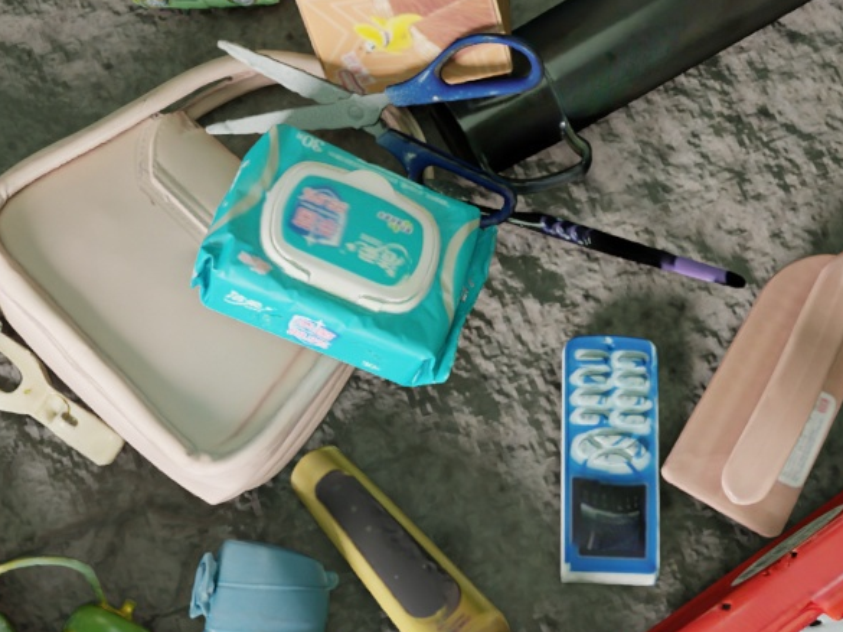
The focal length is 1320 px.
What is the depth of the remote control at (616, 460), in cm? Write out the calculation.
Opposite edges: (609, 336), (609, 583)
Real span across the view ~ 12.7 cm
Span in pixels = 583 - 336 = 247 px
Depth = focal length * real span / span in pixels = 1320 * 12.7 / 247 = 67.9 cm
